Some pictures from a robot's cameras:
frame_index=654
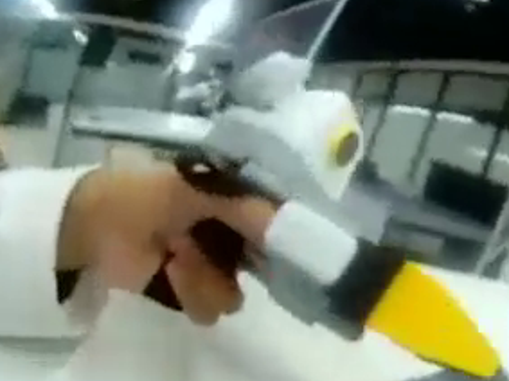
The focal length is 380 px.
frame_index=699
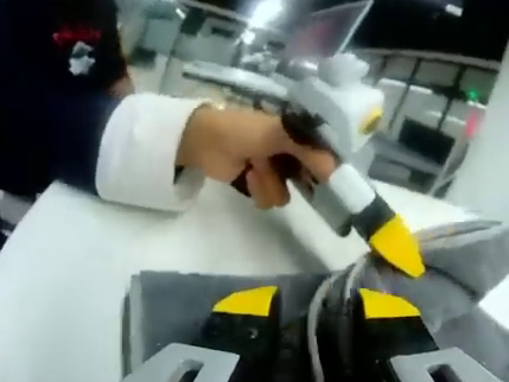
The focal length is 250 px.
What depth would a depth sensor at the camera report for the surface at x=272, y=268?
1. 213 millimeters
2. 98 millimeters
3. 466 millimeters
1
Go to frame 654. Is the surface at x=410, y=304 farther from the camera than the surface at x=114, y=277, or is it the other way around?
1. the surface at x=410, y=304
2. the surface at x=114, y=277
2
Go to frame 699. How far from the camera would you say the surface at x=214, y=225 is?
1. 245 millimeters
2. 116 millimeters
1
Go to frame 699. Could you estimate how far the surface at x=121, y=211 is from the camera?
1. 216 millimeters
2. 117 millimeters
1
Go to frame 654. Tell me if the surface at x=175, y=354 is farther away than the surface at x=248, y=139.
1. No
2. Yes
2
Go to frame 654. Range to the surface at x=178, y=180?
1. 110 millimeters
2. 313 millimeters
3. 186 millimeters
3
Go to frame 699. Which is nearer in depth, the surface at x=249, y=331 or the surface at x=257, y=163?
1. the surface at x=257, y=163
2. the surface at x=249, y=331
2
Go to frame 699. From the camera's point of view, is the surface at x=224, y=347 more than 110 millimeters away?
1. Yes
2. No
2
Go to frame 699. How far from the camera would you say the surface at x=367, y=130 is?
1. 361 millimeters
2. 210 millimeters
2
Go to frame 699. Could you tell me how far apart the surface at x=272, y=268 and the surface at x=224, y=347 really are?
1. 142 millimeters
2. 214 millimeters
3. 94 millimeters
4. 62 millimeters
1
